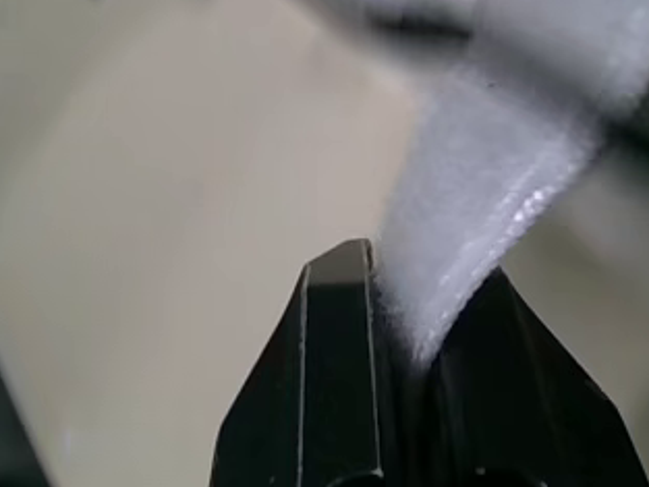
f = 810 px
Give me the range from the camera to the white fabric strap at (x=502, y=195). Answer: About 6.4cm.
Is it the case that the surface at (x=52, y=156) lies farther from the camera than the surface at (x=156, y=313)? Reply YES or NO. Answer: YES
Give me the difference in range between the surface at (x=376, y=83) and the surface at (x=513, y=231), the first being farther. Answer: The surface at (x=376, y=83) is 8.9cm farther back.
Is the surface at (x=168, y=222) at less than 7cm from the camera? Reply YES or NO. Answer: NO
